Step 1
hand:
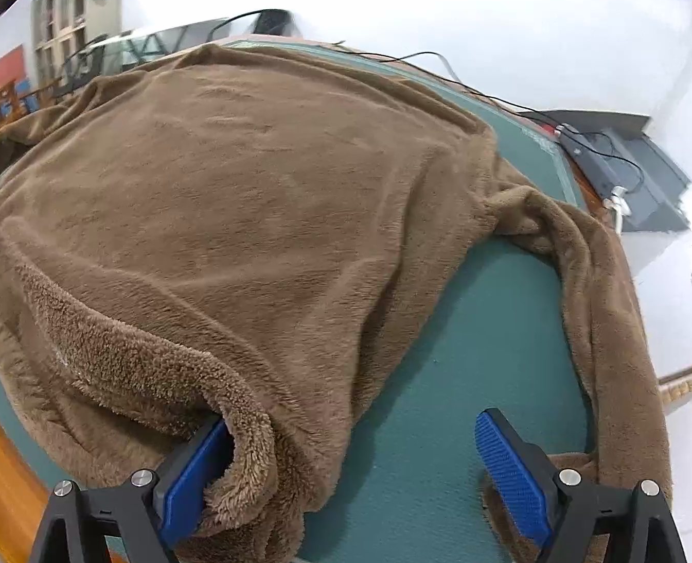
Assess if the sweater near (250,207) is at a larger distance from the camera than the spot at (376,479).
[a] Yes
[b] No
a

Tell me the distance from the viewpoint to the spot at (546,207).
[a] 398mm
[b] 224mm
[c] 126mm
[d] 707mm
b

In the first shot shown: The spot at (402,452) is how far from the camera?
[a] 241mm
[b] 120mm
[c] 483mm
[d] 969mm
b

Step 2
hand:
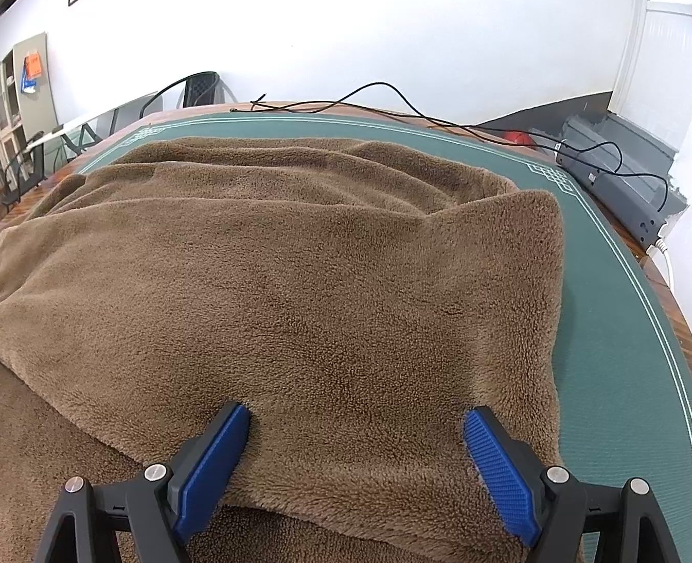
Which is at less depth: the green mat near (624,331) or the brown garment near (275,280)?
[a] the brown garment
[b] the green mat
a

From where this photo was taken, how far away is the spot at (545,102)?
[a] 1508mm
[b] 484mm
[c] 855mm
a

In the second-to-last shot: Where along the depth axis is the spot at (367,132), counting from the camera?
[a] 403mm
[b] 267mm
b

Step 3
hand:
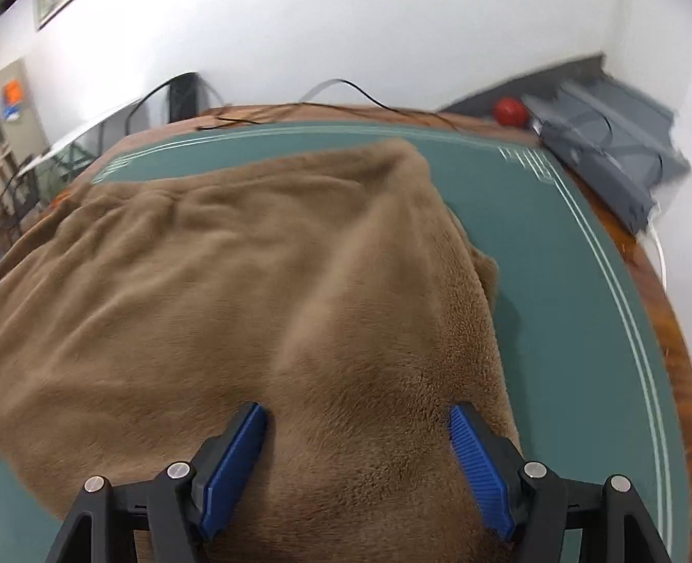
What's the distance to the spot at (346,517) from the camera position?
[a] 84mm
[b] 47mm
a

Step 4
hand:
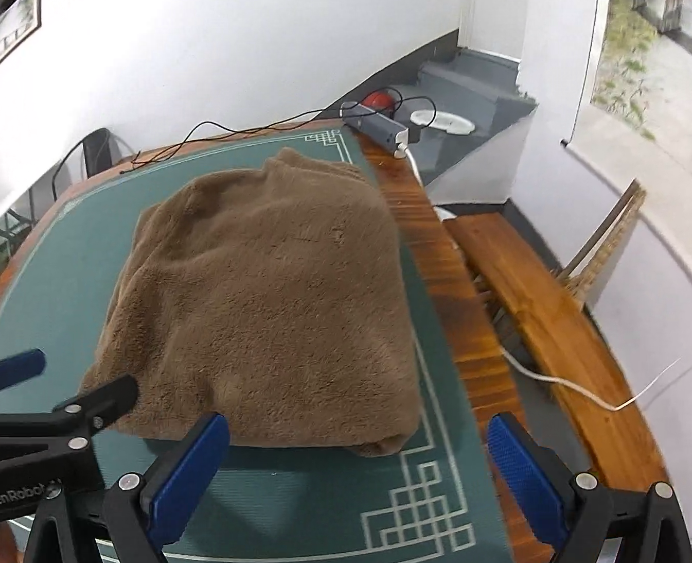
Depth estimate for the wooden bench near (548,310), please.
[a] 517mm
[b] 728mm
b

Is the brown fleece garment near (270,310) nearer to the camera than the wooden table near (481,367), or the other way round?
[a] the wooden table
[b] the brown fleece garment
b

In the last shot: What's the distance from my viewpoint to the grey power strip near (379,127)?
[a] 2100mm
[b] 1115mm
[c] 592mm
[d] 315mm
c

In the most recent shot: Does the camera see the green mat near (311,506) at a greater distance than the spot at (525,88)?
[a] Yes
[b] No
b

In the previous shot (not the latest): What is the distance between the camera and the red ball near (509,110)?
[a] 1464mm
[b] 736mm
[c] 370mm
a

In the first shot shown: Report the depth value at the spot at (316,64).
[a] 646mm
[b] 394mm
b

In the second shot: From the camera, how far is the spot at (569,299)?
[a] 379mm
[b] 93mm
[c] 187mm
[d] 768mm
c

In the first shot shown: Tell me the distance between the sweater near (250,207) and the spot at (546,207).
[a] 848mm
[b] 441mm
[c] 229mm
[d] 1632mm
c

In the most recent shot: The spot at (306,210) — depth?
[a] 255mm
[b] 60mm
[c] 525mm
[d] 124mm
a

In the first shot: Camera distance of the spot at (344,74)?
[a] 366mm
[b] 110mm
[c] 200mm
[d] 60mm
a

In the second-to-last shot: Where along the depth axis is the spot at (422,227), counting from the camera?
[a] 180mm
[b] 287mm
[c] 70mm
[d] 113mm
a

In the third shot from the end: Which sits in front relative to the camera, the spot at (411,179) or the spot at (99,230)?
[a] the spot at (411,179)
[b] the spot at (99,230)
b

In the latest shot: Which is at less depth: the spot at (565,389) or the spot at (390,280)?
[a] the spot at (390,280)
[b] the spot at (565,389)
a

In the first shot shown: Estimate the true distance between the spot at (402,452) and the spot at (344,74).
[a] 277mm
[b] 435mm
b

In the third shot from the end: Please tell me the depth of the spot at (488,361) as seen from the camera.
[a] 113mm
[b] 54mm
a

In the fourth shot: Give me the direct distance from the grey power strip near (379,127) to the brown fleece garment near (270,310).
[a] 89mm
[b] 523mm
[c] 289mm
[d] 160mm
b

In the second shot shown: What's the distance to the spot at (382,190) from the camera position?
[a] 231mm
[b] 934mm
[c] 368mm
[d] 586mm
a

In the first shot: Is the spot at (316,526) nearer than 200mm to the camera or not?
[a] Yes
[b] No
a

